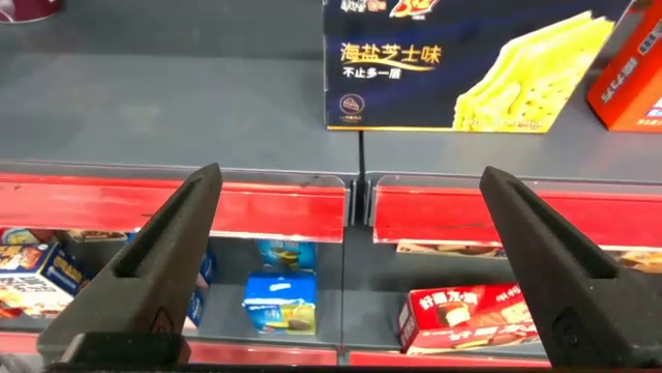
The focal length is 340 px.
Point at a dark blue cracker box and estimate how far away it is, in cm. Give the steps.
Position in the image: (279, 298)
Edges: (243, 303), (314, 303)
Size in pixels = 314 - 243 = 71 px
Actual size: about 9.5 cm
Depth = focal length * actual size / size in pixels = 340 * 9.5 / 71 = 45.5 cm
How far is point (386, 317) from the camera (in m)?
0.557
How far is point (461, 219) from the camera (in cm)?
21.6
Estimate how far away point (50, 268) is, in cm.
47.4
